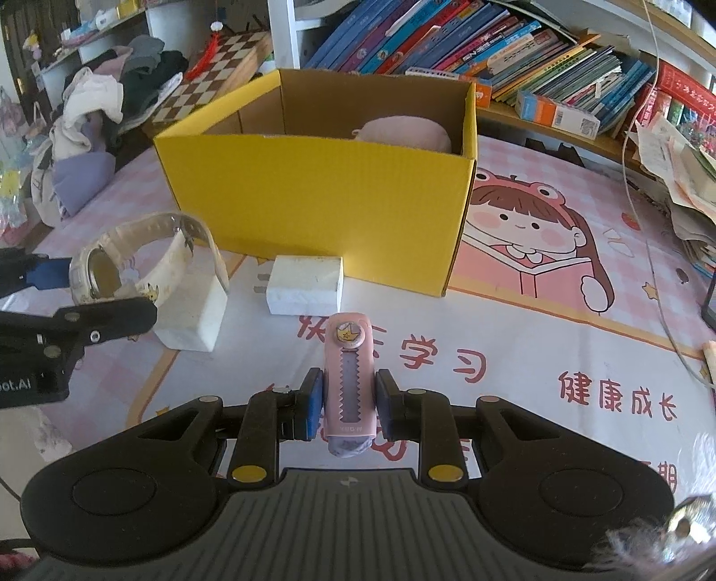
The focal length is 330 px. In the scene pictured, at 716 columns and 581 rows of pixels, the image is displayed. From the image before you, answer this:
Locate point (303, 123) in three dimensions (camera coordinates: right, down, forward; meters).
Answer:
(-0.055, -0.225, 0.388)

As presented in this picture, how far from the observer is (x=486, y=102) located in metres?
0.44

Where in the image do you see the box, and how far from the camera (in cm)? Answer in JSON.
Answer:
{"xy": [313, 201], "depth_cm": 21.6}

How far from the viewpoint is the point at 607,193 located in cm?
36.2

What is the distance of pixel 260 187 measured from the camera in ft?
0.72

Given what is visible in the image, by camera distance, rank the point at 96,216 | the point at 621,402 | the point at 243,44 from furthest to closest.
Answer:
the point at 243,44
the point at 96,216
the point at 621,402

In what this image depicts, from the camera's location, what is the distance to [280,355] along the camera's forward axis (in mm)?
225

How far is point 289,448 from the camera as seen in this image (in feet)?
0.60

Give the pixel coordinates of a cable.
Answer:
[649, 253]

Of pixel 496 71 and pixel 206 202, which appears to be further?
pixel 496 71

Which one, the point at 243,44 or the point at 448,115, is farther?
the point at 243,44

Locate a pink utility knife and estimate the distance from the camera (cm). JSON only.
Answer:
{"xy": [349, 380], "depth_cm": 14.0}

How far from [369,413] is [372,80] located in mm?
347

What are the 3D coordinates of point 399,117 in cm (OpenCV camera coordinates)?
(5.7, -19.2, 31.6)

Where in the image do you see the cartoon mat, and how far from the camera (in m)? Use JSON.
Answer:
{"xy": [537, 233], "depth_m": 0.302}

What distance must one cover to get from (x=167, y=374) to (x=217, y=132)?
22.6 centimetres

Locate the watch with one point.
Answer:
(134, 264)

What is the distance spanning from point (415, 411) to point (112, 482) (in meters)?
0.08

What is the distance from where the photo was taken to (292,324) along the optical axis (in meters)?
0.24

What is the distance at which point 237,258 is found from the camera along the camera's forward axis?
28.7 cm

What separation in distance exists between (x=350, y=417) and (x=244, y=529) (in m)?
0.09

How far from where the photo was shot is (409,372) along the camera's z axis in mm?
214
